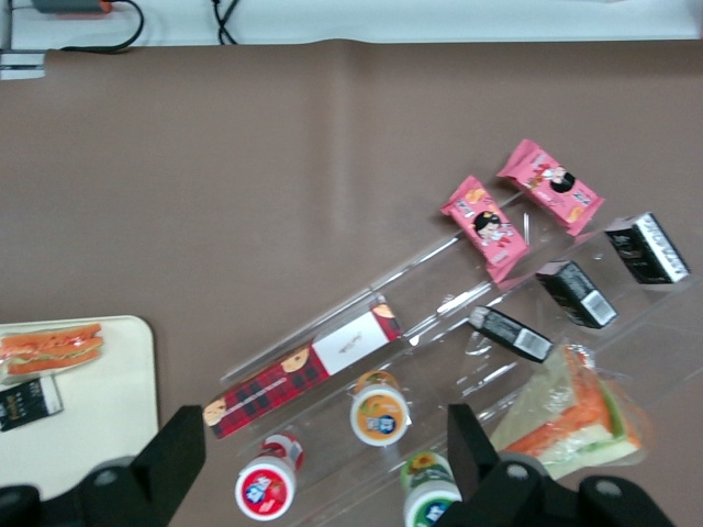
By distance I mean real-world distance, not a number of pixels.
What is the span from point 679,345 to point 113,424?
773 millimetres

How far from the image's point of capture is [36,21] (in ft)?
1.99

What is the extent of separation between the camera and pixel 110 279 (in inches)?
23.04

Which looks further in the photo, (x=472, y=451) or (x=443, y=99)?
(x=443, y=99)

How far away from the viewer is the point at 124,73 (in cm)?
59.7

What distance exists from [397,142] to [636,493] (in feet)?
1.76

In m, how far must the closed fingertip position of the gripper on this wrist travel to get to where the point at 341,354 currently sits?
0.31

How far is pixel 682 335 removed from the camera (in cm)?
56.0

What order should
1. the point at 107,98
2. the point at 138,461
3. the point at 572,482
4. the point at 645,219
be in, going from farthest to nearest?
the point at 107,98 → the point at 572,482 → the point at 645,219 → the point at 138,461

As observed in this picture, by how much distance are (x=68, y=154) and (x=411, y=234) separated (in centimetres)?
49.6

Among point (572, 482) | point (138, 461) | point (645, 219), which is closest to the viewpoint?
point (138, 461)

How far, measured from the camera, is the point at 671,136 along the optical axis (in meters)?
0.57

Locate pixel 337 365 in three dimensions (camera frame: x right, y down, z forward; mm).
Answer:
(-20, 110, 460)

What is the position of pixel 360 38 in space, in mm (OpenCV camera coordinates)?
(6, -316, 589)

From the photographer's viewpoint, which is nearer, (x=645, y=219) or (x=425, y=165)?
(x=645, y=219)

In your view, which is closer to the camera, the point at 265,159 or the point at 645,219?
the point at 645,219

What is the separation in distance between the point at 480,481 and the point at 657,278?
442 mm

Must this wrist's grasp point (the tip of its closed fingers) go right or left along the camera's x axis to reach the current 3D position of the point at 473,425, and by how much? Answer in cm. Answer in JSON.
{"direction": "right", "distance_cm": 4.3}

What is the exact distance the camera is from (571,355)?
39.7 cm

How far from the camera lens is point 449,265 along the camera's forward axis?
571 millimetres

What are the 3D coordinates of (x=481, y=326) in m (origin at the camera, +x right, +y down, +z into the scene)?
(0.127, 0.063, 0.427)

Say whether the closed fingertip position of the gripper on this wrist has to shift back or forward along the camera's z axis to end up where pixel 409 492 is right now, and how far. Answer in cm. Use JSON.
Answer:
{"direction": "forward", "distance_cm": 20.2}

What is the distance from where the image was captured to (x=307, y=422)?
56.3cm

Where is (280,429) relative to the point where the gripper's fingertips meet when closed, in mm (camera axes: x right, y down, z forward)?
(-90, 167, 404)

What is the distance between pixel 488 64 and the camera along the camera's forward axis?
0.58 meters

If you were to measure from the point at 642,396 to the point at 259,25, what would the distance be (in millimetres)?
731

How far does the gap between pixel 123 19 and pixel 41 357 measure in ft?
1.57
